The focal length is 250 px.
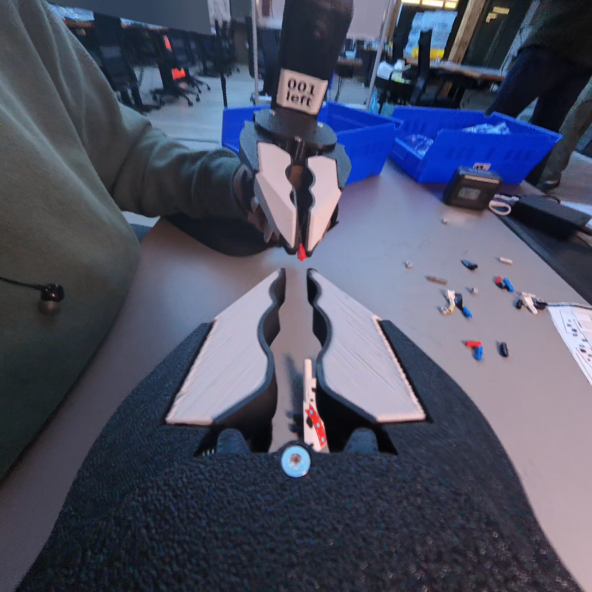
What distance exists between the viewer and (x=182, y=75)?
12.589 ft

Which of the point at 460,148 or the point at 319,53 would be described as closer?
the point at 319,53

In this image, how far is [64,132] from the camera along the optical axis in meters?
0.24

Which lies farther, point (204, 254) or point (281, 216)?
point (204, 254)

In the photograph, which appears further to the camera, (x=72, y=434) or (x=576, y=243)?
(x=576, y=243)

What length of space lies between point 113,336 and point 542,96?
2426 mm

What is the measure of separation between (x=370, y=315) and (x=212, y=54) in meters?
6.34

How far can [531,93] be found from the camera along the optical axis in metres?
1.45

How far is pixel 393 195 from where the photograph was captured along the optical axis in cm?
50.3

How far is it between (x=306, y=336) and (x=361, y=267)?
5.45 inches

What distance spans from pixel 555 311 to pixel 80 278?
49.1 centimetres

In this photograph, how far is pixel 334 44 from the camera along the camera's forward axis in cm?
18.5

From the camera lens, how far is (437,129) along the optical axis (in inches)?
26.06

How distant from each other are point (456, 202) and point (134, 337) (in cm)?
55.7

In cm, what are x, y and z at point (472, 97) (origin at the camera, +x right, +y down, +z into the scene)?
(240.6, -270.0, 346.3)

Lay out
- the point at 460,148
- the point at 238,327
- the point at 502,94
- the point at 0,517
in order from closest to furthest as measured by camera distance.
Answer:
the point at 238,327 → the point at 0,517 → the point at 460,148 → the point at 502,94

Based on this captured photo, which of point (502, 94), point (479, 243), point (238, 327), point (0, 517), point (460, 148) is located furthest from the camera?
point (502, 94)

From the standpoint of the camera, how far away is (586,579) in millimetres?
145

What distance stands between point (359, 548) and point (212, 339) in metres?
0.07

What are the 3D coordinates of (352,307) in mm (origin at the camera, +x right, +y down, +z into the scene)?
(23, 5, 104)

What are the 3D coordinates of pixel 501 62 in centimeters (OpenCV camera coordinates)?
(382.3, -430.6, 471.2)

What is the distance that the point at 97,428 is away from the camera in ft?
0.61

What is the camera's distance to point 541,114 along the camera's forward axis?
1.58 m
